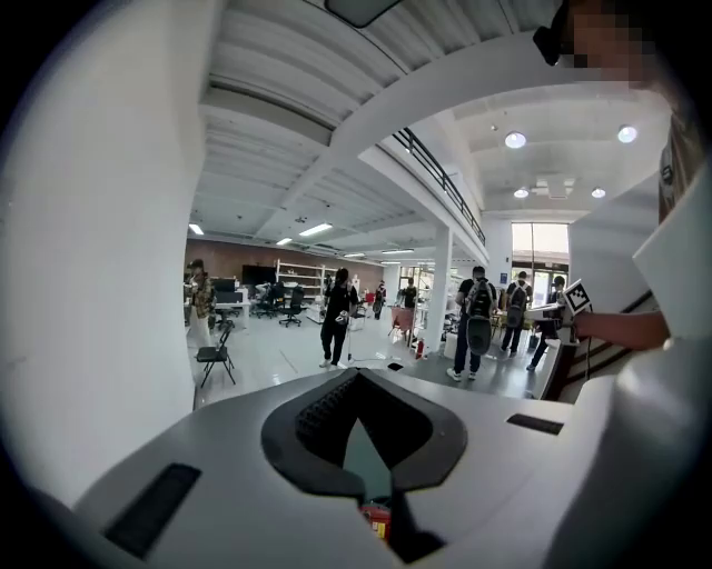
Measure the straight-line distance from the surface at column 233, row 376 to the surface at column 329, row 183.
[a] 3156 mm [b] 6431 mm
[a] 3156 mm
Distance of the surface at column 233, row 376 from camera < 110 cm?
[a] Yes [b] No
[b] No
